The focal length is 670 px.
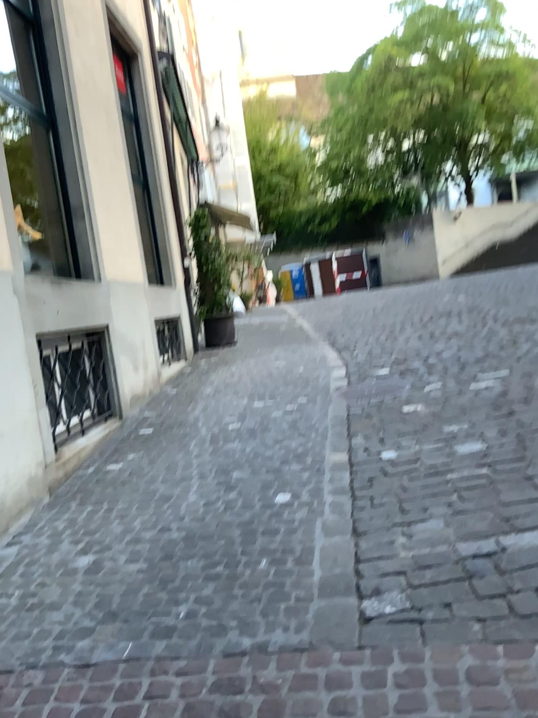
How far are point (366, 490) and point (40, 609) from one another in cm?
166

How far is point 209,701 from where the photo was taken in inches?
80.8

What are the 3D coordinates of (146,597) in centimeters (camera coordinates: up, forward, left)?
(-96, 273, 49)

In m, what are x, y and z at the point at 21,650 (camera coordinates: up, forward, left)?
(-1.07, 2.49, 0.91)

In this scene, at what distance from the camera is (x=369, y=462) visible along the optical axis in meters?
3.95

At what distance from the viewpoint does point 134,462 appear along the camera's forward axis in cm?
468

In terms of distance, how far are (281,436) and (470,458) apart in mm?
1450

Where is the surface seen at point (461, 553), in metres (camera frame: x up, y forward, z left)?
(-0.78, 2.69, -0.77)

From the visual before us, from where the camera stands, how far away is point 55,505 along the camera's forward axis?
4.01 m

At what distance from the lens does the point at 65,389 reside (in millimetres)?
4765

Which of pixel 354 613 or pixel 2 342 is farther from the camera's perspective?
pixel 2 342

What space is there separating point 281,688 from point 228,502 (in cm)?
162

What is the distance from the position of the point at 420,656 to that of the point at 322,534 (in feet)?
3.33

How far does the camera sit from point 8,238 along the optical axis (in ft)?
13.0

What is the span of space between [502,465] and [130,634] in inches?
82.3

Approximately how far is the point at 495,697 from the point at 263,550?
4.27 feet

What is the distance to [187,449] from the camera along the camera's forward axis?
15.7 feet

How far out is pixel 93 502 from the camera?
3.97 m

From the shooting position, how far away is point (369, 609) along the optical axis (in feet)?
7.90
